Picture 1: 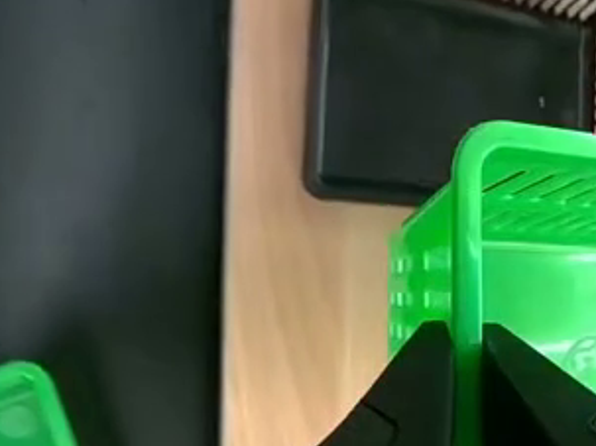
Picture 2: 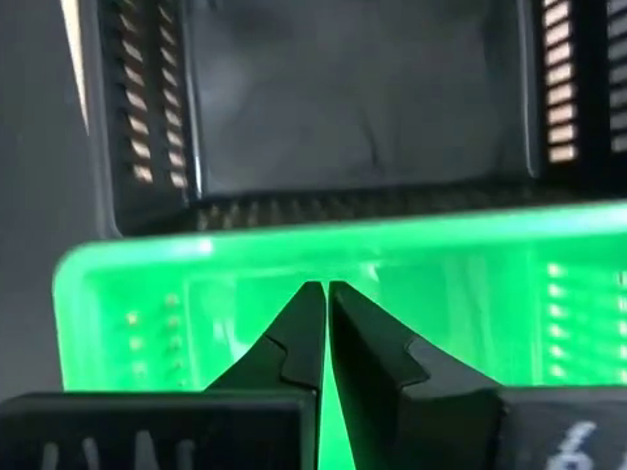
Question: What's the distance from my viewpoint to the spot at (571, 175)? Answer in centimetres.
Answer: 16.8 cm

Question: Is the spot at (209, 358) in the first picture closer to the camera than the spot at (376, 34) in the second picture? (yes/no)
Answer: no

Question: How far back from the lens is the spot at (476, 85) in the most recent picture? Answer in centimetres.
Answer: 19.0 cm

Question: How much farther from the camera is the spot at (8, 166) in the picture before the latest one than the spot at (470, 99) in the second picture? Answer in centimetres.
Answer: 9.3 cm

